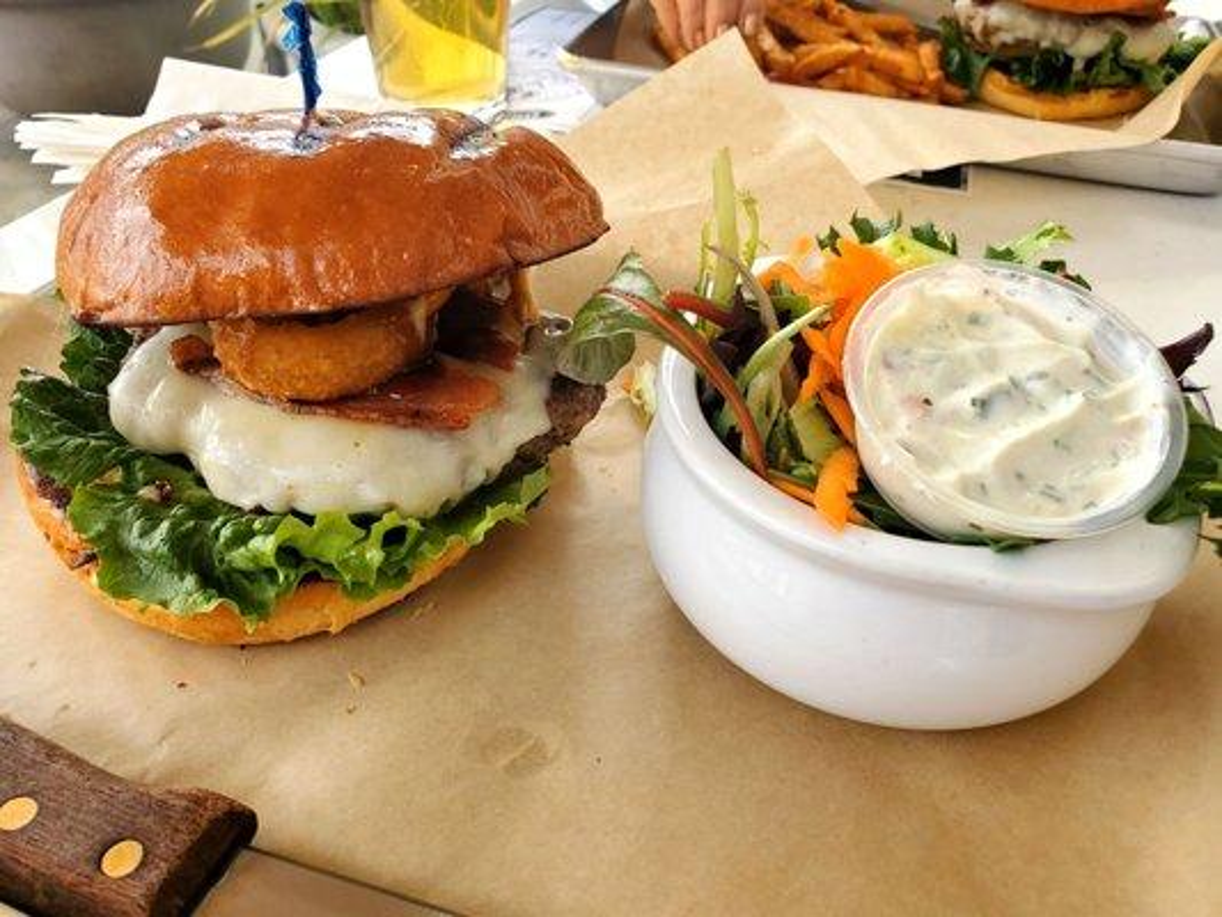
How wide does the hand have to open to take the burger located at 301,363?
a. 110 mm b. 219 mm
a. 110 mm
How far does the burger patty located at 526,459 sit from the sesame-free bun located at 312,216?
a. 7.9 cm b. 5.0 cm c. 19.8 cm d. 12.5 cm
a. 7.9 cm
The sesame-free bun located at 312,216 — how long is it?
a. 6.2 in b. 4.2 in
b. 4.2 in
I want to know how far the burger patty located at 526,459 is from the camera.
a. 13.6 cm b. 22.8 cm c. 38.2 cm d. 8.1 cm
c. 38.2 cm
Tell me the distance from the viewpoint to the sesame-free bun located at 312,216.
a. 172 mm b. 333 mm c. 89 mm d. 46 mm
b. 333 mm
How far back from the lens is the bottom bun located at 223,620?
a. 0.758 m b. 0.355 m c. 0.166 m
b. 0.355 m
